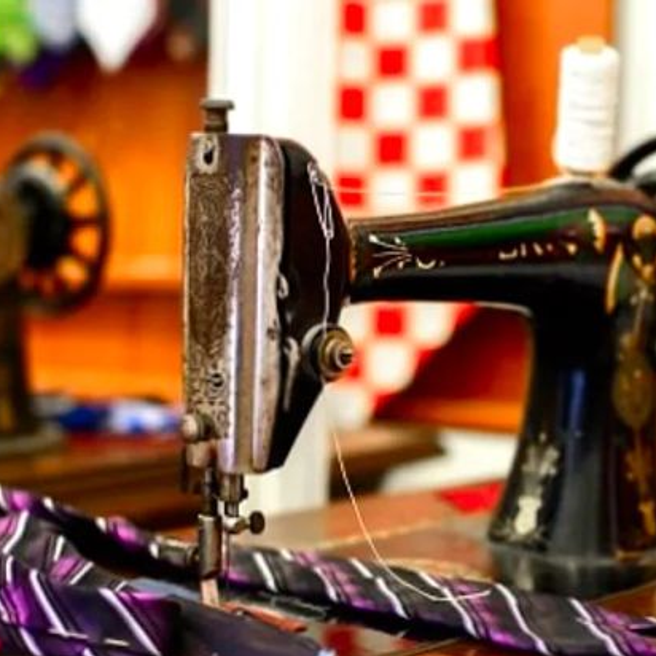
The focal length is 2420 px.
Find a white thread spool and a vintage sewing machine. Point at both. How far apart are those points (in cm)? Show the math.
White thread spool: pixel (586, 107), depth ≈ 133.5 cm
Vintage sewing machine: pixel (489, 258), depth ≈ 125.4 cm
Difference in the image plane ≈ 10.2 cm
Depth difference = 133.5 - 125.4 = 8.1 cm
Straight-line distance = √(difference in the image plane² + depth difference²) = √(10.2² + 8.1²) = 13.0 cm
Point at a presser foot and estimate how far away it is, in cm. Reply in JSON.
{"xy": [220, 529], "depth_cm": 111.7}
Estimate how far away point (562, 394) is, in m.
1.340
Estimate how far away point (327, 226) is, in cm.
113.5
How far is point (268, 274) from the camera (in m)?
1.107
